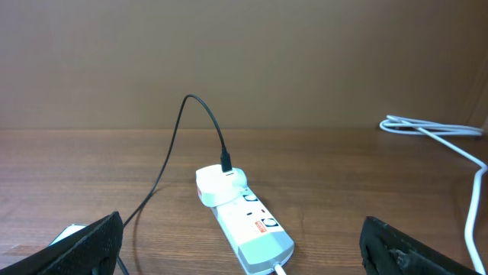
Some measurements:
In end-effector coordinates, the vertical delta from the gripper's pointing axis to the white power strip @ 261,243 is 160 mm down.
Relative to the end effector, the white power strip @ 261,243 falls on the right.
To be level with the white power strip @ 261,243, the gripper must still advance 138 mm.
